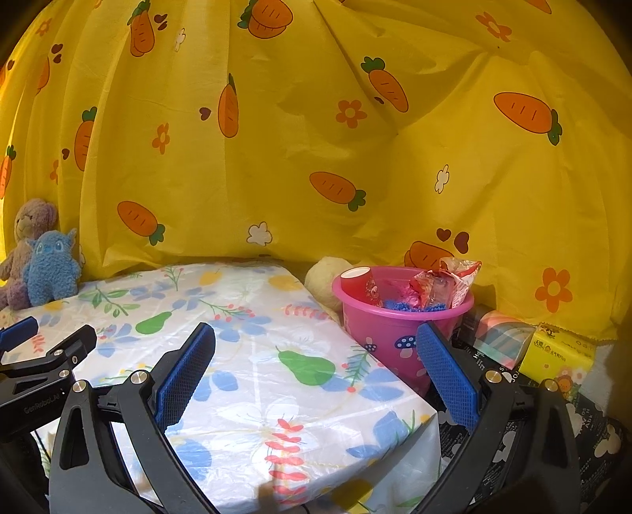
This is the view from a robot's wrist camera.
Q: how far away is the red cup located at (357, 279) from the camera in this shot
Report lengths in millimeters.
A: Approx. 378 millimeters
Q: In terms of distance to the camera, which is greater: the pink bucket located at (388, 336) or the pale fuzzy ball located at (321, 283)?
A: The pale fuzzy ball
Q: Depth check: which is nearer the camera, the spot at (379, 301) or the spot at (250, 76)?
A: The spot at (379, 301)
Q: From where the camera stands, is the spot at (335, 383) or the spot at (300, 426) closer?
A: The spot at (300, 426)
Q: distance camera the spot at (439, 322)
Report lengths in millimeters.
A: Approx. 283 millimeters
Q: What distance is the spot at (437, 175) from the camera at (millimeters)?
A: Approx. 513 millimeters
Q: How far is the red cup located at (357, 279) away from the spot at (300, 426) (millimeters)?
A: Approx. 235 millimeters
